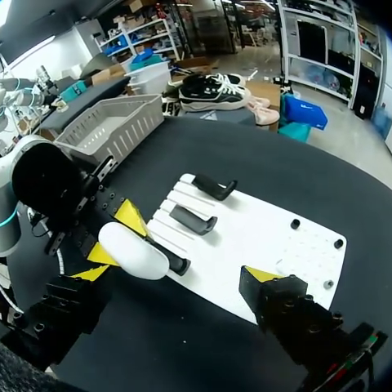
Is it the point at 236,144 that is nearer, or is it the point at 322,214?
the point at 322,214

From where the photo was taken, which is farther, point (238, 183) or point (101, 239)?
point (238, 183)

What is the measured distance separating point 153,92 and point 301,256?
173.7cm

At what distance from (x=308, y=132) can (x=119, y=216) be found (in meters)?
1.368

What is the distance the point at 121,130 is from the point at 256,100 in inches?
29.80

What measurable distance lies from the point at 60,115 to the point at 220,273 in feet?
5.659

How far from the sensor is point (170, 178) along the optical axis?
12.45 inches

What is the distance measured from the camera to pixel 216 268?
20.5 centimetres

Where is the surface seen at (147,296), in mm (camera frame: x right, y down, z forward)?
(-65, 140, 204)

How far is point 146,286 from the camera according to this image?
0.696 feet

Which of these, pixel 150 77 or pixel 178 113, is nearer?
pixel 178 113

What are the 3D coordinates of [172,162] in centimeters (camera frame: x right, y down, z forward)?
(-4.7, -6.7, 33.9)

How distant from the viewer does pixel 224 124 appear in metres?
0.386

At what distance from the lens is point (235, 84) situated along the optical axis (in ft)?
2.029

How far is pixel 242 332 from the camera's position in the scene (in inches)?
6.22

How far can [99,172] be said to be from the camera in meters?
0.169

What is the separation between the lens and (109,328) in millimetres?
177

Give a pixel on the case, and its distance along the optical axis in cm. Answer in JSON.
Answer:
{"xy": [134, 250], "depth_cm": 10.1}
